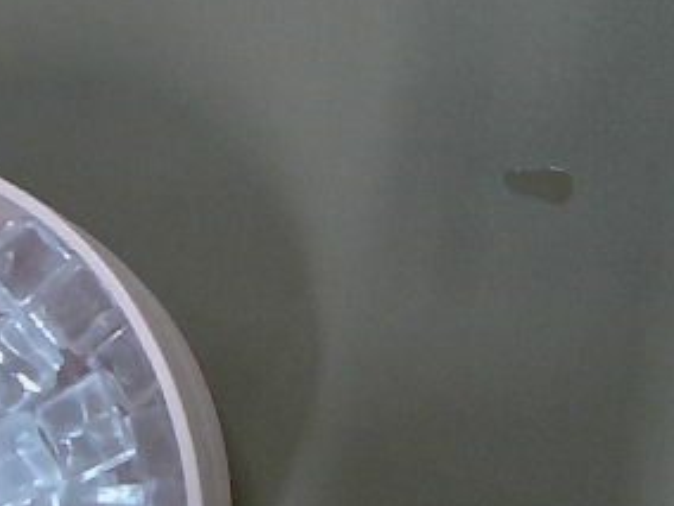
(1) From the camera, how far is the surface at <568, 281>?
a. 342mm b. 171mm c. 687mm
Solution: a.
(2) How far back from the lens is the surface at <340, 481>?
a. 126mm b. 212mm c. 358mm
Solution: c.
(3) Camera distance of the surface at <41, 288>?
a. 154mm b. 327mm c. 695mm
Solution: b.
(4) Give the 3D distance separating the surface at <568, 281> and the surface at <183, 212>.
a. 363mm b. 218mm c. 131mm d. 79mm
Solution: c.
(5) Range to the surface at <288, 193>?
a. 1753mm b. 803mm c. 3824mm d. 368mm
Solution: d.
(6) Depth to the surface at <361, 264>, please.
a. 360mm b. 538mm
Solution: a.
(7) Range to the surface at <283, 174>?
a. 103mm b. 195mm c. 369mm d. 55mm
Solution: c.
